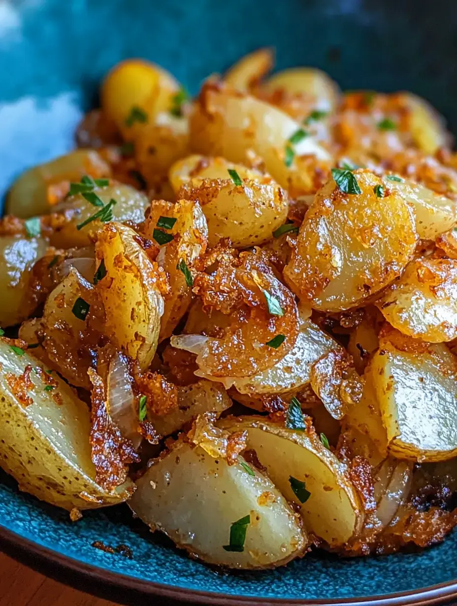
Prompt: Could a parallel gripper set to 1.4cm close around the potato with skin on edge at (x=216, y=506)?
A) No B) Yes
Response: A)

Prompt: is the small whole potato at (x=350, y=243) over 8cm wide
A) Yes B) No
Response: B)

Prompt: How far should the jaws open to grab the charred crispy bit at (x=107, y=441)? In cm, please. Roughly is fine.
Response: 1cm

